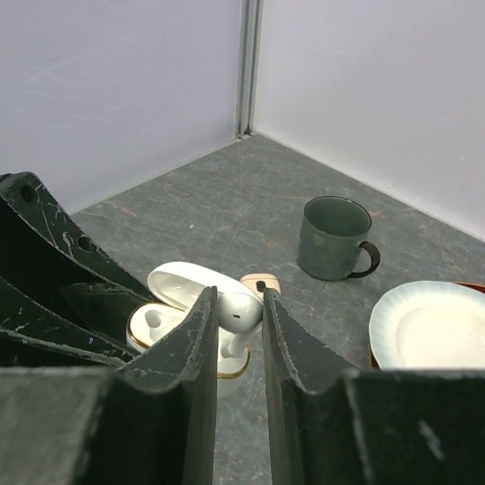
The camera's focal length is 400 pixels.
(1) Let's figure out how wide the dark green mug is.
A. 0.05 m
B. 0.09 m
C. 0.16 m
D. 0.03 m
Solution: B
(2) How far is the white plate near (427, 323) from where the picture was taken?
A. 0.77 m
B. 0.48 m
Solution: B
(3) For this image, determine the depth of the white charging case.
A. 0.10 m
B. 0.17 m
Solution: B
